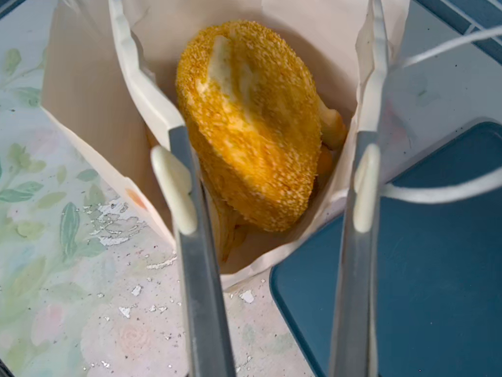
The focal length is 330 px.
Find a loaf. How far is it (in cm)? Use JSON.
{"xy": [252, 127], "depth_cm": 18.3}
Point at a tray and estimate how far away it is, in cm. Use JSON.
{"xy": [459, 294], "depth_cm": 39.9}
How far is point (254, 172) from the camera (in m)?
0.188
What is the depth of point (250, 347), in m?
0.382
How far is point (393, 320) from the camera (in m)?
0.389
